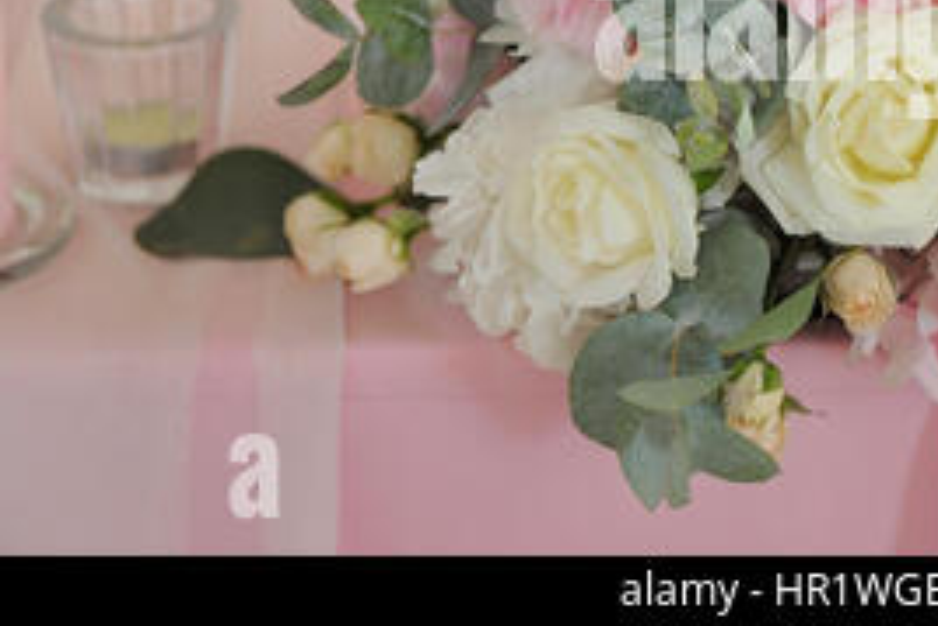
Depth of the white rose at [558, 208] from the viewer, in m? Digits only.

0.981

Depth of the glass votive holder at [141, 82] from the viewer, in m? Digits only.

1.120

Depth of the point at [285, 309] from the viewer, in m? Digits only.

1.073

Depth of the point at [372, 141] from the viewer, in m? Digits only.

1.062

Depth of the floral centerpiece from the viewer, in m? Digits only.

0.966

